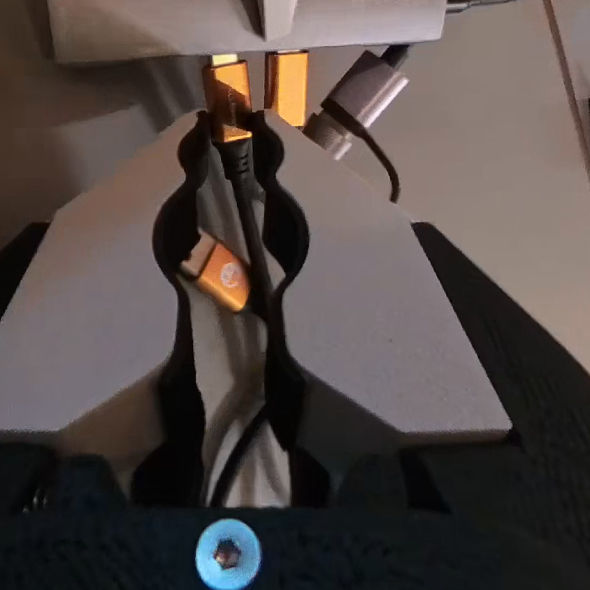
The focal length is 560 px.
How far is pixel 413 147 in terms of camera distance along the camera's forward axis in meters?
0.25

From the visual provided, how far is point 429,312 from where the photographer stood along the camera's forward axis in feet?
0.28

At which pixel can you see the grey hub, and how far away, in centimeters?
(143,13), 11.8 centimeters

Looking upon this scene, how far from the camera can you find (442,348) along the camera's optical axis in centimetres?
8.0

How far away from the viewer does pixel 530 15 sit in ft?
1.24

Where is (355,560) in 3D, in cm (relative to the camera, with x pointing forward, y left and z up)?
(5.7, -0.5, -2.2)

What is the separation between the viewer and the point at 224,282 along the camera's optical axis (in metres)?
0.16

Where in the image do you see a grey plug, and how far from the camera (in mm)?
(358, 104), 154 mm

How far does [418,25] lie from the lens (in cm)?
14.5

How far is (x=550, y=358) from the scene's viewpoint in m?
0.08

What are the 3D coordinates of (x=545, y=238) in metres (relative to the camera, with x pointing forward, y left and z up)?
(0.373, -0.154, 0.041)

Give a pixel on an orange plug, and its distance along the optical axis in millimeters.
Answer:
(227, 96), 136 millimeters

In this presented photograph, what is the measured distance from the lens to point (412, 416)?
0.07 meters
